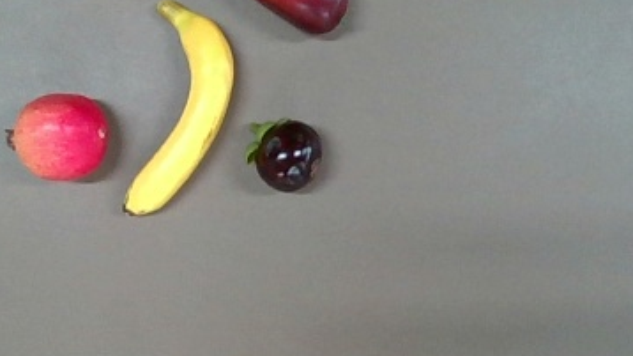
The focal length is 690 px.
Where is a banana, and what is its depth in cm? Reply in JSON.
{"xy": [165, 172], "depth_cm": 59.6}
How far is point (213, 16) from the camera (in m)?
0.615
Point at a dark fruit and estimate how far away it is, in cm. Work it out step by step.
Location: (283, 151)
Edge pixels: (248, 155), (320, 155)
Apparent span = 320 - 248 = 72 px
Real span ~ 6.3 cm
Depth = focal length * real span / apparent span = 690 * 6.3 / 72 = 60.4 cm
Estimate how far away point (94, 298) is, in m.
0.654
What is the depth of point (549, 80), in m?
0.608
